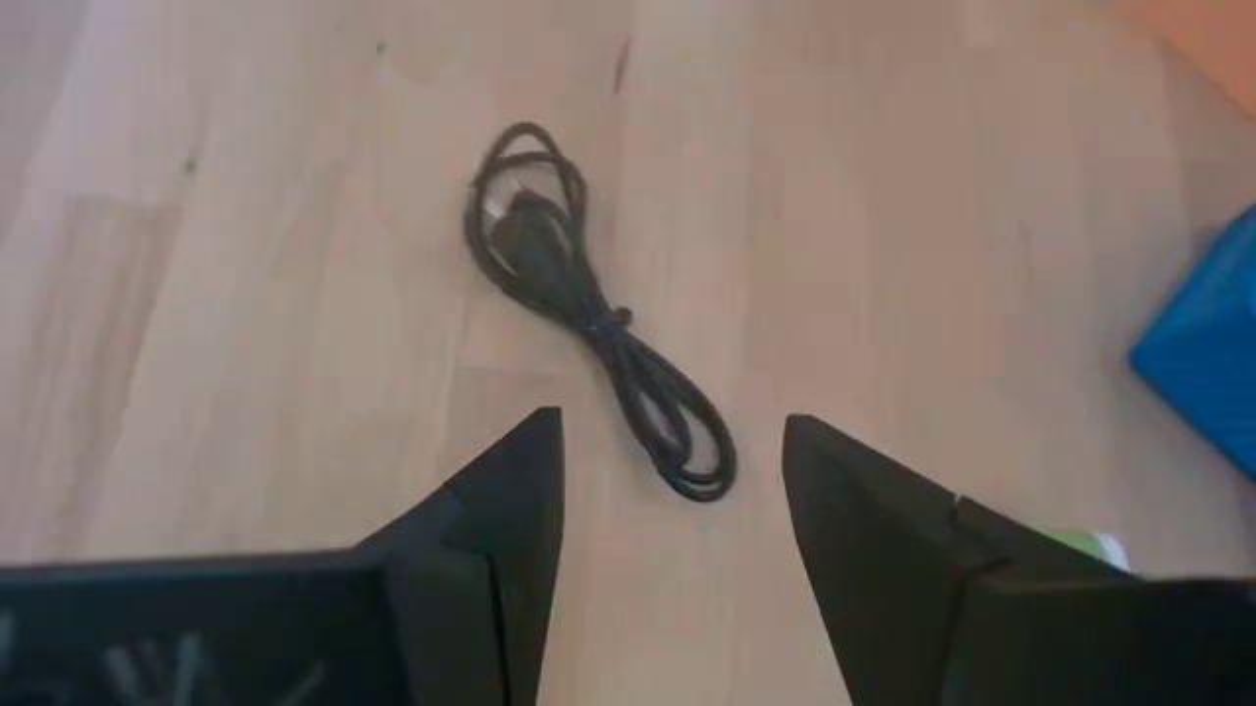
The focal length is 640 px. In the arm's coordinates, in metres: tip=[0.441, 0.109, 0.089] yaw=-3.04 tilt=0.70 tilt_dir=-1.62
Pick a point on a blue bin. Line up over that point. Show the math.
Blue bin: pixel (1192, 355)
Spot straight below the gripper: (620, 512)
Error right in the image ≈ 0.186 m
Error up in the image ≈ 0.049 m
Image right, in the arm's axes = (cos(yaw), sin(yaw)) = (cos(-3.04), sin(-3.04)) = (-0.995, -0.101)
Image up, in the arm's axes = (-sin(yaw), cos(yaw)) = (0.101, -0.995)
Move = error right * image right + error up * image up = 0.186 * (-0.995, -0.101) + 0.049 * (0.101, -0.995) = (-0.180, -0.068) m
Goal = tip + move = (0.441, 0.109) + (-0.180, -0.068) = (0.261, 0.041) m
Distance to move = sqrt((-0.180)^2 + (-0.068)^2) = 0.192 m
Lined up to begin with (within 0.02 m)? 0.192 >= 0.02, so no
